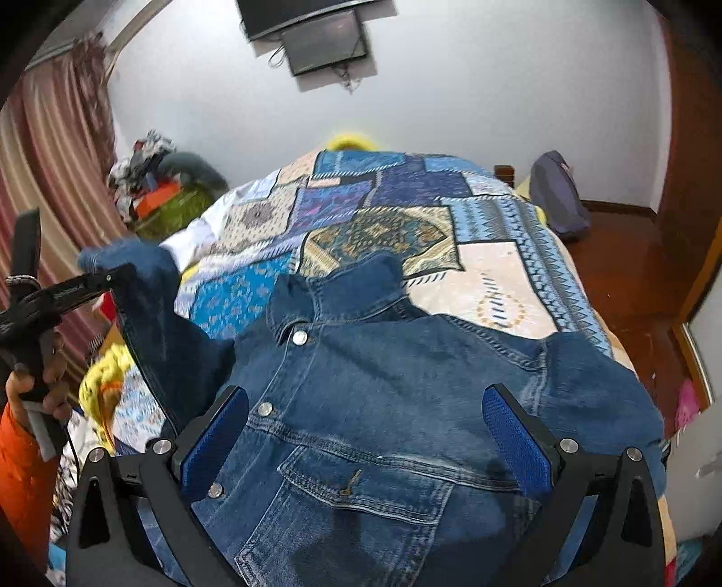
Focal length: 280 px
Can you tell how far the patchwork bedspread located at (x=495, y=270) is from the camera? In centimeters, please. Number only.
34.7
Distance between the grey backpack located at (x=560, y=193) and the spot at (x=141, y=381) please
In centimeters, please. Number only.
171.6
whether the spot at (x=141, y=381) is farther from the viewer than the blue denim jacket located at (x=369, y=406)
Yes
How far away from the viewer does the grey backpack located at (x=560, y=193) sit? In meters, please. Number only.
1.063
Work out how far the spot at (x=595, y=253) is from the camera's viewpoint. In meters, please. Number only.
1.031
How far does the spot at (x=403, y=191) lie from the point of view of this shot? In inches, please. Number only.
20.8
